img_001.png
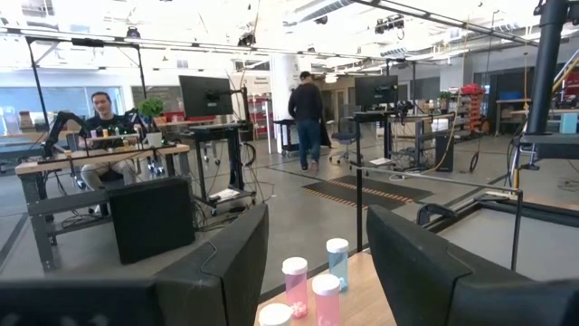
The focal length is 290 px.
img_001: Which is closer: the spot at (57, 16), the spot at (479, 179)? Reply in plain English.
The spot at (479, 179) is closest.
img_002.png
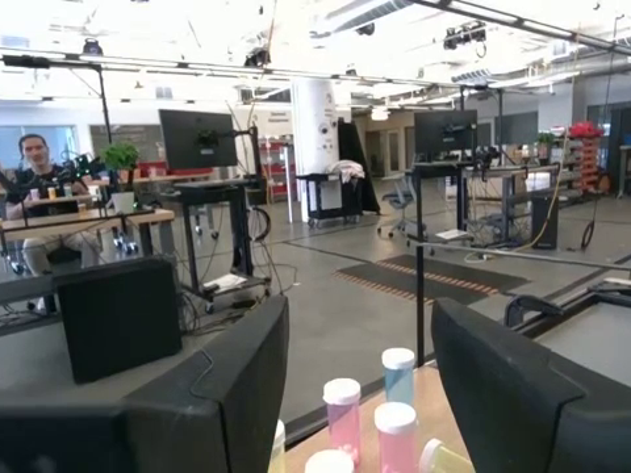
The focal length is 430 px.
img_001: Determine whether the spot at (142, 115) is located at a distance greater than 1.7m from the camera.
Yep
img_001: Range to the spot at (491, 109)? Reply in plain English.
Roughly 4.18m.
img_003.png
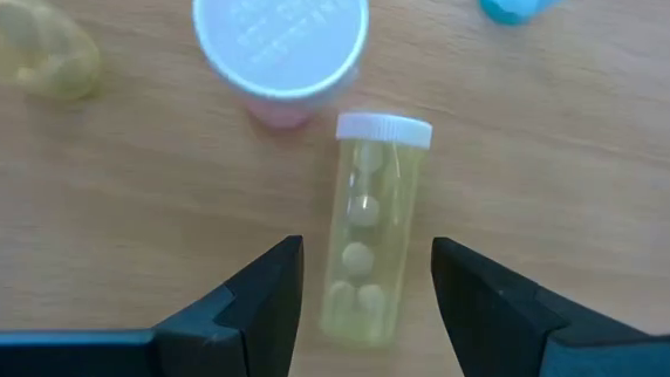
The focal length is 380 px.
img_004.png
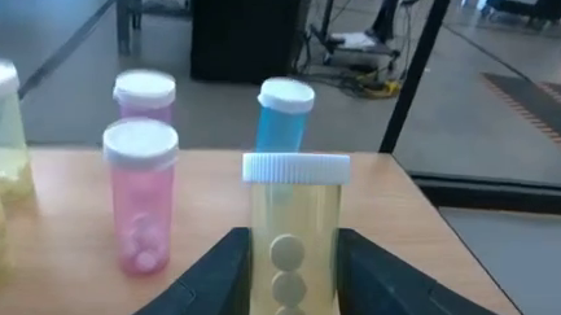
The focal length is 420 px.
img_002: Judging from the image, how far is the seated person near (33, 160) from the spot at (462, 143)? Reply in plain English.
Roughly 3.14m.
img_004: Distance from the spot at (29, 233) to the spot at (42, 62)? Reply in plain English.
About 2.60m.
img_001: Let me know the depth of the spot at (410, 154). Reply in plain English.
About 3.52m.
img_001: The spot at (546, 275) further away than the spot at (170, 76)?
Nope
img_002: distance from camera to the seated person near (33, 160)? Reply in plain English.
It's roughly 2.81m from the lens.
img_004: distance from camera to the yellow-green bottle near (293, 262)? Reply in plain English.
0.10m from the camera.
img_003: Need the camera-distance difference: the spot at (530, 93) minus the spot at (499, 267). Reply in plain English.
0.05m more distance.
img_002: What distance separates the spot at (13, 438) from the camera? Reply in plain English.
The depth is 0.04m.
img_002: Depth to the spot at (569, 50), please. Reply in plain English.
About 4.51m from the camera.
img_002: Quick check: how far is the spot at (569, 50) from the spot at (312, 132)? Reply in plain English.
I'd say 2.94m.
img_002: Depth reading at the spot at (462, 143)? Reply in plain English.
Looks like 3.49m.
